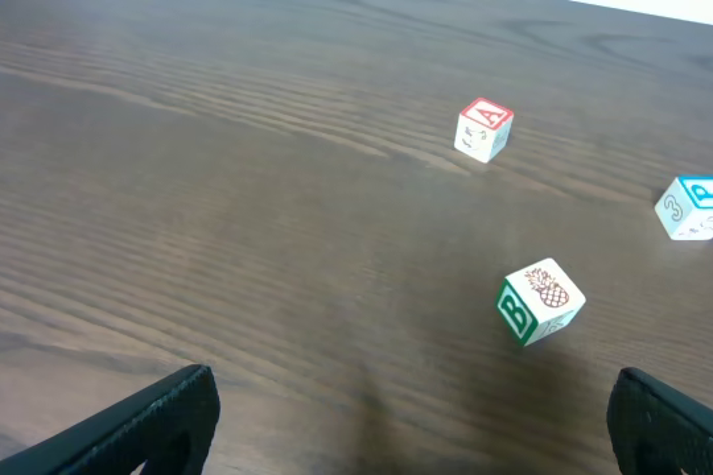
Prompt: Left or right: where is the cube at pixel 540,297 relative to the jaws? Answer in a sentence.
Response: Relative to the gripper, the cube at pixel 540,297 is on the right.

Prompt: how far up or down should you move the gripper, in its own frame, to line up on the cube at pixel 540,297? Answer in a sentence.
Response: For the arm to point straight at the cube at pixel 540,297, its up/down shift in the gripper's frame is 4.7 centimetres down.

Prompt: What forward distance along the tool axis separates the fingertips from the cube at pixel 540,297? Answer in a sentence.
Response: The gripper's remaining advance to be level with the cube at pixel 540,297 is 10.7 centimetres.

